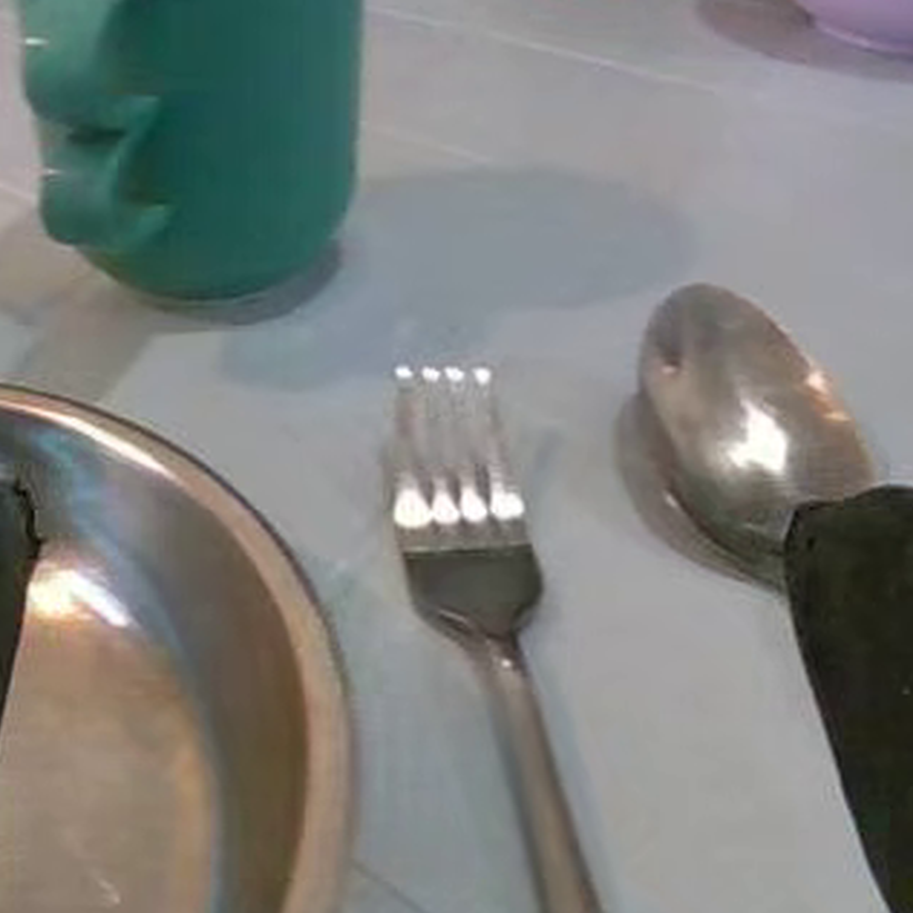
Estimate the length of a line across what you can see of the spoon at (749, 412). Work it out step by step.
Actual span ≈ 3.8 cm
Endpoints: (670, 492), (804, 357)
Span in pixels = √((804 − 670)² + (492 − 357)²) = 190 px
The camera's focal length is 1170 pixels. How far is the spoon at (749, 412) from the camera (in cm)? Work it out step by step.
Distance from the camera = focal length × actual span ÷ span in pixels = 1170 × 3.8 ÷ 190 = 23.4 cm
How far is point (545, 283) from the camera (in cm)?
29.3
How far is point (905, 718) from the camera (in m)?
0.080
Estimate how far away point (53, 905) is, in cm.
15.2
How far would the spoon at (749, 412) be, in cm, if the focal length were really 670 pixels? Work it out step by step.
Distance from the camera = focal length × actual span ÷ span in pixels = 670 × 3.8 ÷ 190 = 13.4 cm
